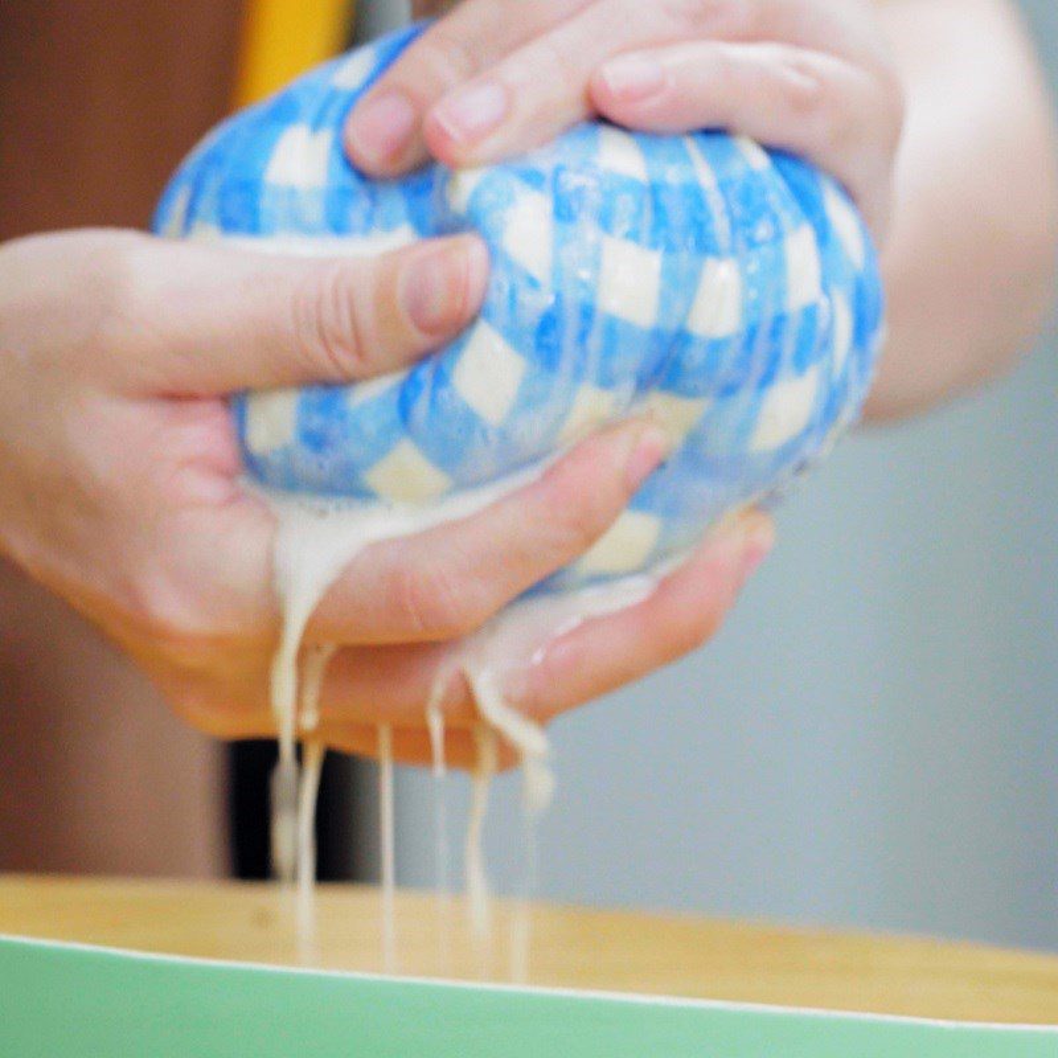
Query: Need depth of the blue checkered cloth from the camera. No need to be exact. Tell me briefly.
Result: Approximately 44 centimetres.
Query: Guess how far pixel column 218, row 653 is from the lens. No need to be exact. Tell me briefly.
Result: 50 centimetres from the camera.
Query: How far do you reckon the blue checkered cloth at column 564, row 308 is from pixel column 218, row 653? No need to be exact. Tell me briefly.
Result: Just about 10 centimetres.
Query: Pixel column 15, row 458 — depth? No need to be exact. Tell me briefly.
Result: Somewhere near 49 centimetres.
Query: Let me know the depth of pixel column 593, row 105. No need to be exact. Tell me briefly.
Result: Roughly 46 centimetres from the viewpoint.
Query: Along the viewing direction, how far away is pixel column 439, row 204? No need to be exact. Tell me briefly.
Result: Approximately 46 centimetres.
Query: What is the true 3D distance from pixel column 593, row 105 to pixel column 15, row 458? No need to be exact. Tell me briefly.
Result: Close to 13 centimetres.
